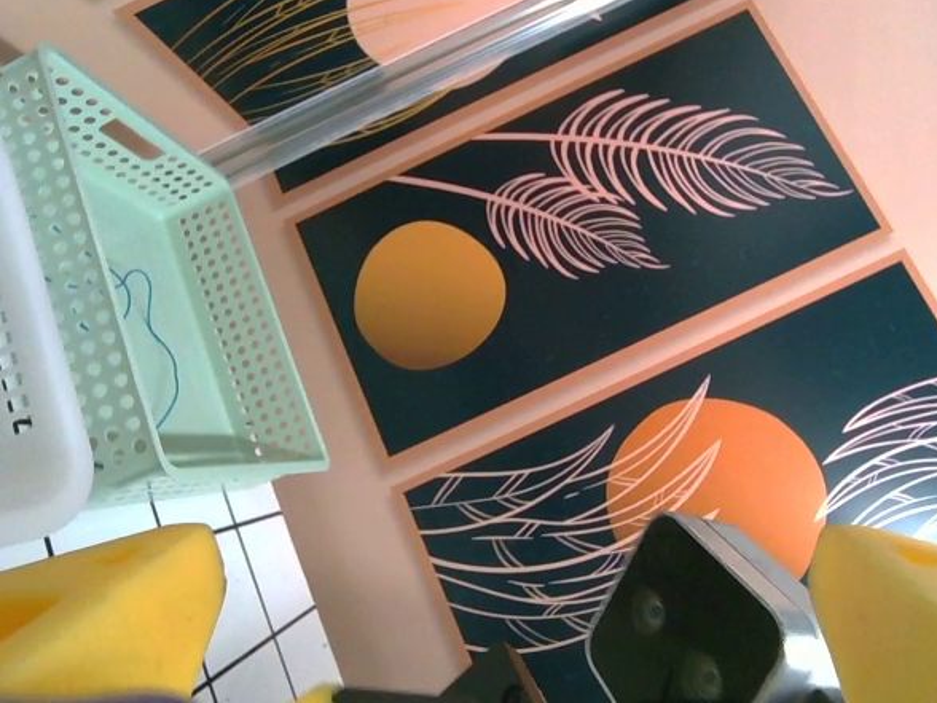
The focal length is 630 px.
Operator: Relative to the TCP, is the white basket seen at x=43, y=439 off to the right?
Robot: no
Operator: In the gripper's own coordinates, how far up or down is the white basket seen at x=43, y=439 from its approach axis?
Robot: 3.8 inches down
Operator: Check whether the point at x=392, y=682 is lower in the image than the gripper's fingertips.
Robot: yes
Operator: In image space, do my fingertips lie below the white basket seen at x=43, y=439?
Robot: yes
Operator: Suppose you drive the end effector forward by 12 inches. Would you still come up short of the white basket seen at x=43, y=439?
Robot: no
